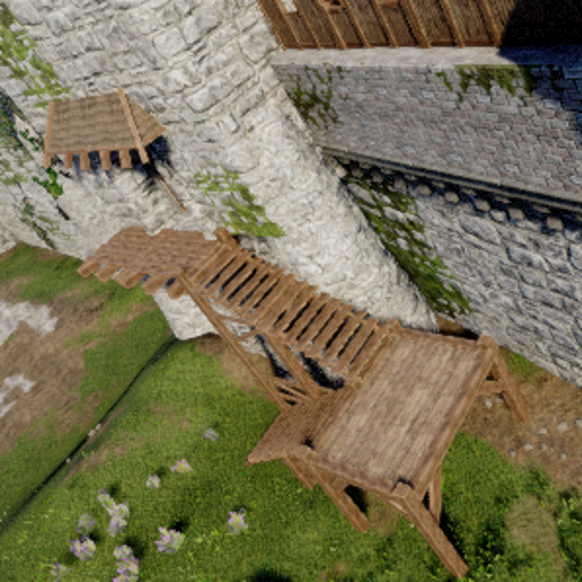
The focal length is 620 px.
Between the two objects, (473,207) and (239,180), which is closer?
(473,207)

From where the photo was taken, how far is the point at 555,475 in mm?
15027

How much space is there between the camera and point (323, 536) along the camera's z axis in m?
17.8

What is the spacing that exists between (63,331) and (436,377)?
77.5ft

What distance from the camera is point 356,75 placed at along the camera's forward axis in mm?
12755

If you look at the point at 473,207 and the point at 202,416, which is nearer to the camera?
the point at 473,207

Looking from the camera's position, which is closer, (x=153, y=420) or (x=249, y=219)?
(x=249, y=219)

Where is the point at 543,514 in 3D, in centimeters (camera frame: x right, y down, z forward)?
(591, 509, 1468)

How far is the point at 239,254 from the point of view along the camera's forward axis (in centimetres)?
1875

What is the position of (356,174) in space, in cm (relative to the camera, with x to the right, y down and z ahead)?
(186, -328, 1723)

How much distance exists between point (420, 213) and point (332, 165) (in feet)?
10.3

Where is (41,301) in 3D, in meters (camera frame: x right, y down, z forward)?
(-12.87, 0.10, 37.72)

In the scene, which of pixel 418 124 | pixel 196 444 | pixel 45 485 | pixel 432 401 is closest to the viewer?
pixel 418 124

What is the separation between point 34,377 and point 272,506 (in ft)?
56.0

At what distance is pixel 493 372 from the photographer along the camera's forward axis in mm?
15275

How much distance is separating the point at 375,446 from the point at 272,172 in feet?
23.1

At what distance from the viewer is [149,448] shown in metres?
23.2

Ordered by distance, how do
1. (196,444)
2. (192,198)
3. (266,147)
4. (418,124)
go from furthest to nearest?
(196,444)
(192,198)
(266,147)
(418,124)

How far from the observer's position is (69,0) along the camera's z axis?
49.5ft

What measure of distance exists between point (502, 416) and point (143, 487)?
11.8 metres

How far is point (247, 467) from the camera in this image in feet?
69.9

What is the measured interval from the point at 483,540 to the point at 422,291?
7.54 m

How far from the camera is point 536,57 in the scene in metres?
8.58
